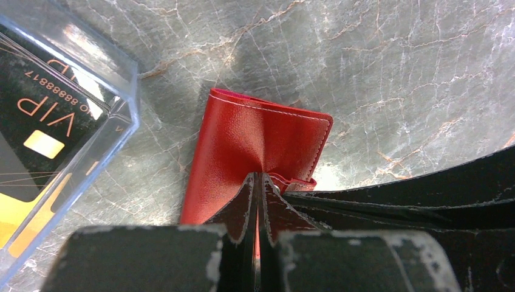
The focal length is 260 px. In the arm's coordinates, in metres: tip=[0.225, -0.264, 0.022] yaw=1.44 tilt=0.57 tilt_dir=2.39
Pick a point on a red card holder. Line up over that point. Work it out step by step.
Red card holder: pixel (262, 136)
Spot straight below the gripper: (248, 166)
Offset right in the picture ≈ 0.004 m
Offset up in the picture ≈ 0.025 m
Picture right, in the arm's axes = (cos(yaw), sin(yaw)) = (cos(1.44), sin(1.44)) = (0.130, 0.991)
Picture up, in the arm's axes = (-sin(yaw), cos(yaw)) = (-0.991, 0.130)
Move = offset right × picture right + offset up × picture up = 0.004 × (0.130, 0.991) + 0.025 × (-0.991, 0.130) = (-0.024, 0.007) m
Goal = tip + move = (0.225, -0.264) + (-0.024, 0.007) = (0.201, -0.257) m
Length of the move = √((-0.024)² + 0.007²) = 0.025 m
Lined up to begin with (within 0.02 m)? 0.025 ≥ 0.02, so no
